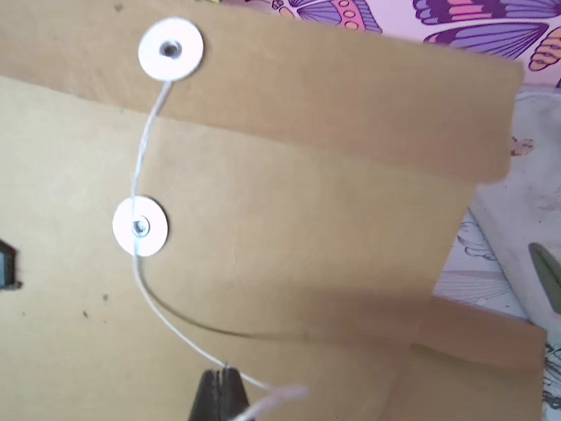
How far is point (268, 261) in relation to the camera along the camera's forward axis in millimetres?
134

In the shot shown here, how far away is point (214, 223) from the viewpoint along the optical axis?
0.434 feet

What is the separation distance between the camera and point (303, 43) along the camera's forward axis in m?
0.12

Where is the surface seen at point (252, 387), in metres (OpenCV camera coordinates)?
(-0.013, 0.069, 0.148)

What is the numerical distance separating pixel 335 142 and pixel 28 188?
0.420 feet

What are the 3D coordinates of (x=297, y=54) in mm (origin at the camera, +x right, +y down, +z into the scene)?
(5, -52, 123)

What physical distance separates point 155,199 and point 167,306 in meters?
0.04

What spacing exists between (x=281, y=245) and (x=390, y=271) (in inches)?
1.53

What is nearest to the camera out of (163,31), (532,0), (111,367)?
(163,31)

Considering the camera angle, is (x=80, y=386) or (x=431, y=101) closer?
(x=431, y=101)

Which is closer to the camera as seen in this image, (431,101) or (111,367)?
(431,101)

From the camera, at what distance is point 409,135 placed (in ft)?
0.40

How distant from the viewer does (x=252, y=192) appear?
0.424ft

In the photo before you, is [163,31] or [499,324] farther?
[499,324]

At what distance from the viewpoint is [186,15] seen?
122mm

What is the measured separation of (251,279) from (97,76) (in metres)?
0.09

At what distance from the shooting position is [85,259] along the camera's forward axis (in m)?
0.14

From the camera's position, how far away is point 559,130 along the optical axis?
16.64 inches

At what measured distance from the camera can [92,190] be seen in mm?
131

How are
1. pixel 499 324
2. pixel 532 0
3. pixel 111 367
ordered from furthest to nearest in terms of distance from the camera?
pixel 532 0, pixel 499 324, pixel 111 367

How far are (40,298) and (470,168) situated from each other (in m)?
0.18

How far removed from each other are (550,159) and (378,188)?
37.7 cm

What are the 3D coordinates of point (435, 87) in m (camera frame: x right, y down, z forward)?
(0.050, -0.038, 0.124)
